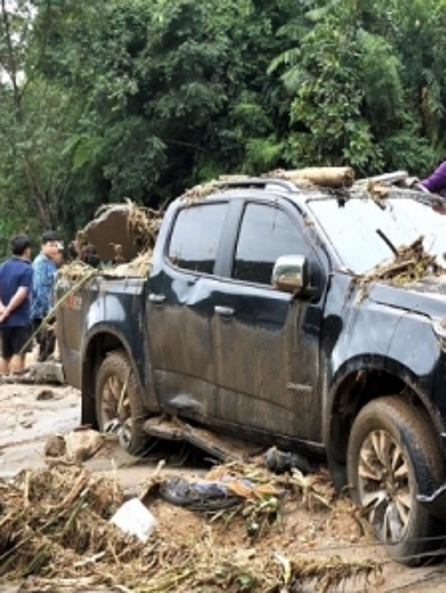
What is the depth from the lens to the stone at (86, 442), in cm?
815.6
